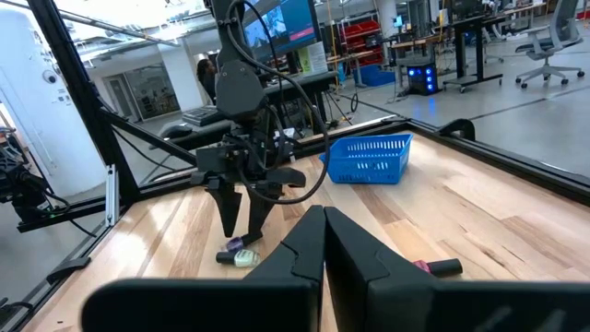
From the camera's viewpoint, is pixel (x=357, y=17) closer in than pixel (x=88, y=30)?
No.
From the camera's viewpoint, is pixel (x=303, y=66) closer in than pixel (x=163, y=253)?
No.
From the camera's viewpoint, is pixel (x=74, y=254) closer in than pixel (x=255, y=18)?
Yes.
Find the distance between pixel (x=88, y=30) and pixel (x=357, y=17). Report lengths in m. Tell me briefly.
Approximately 3.95 meters.
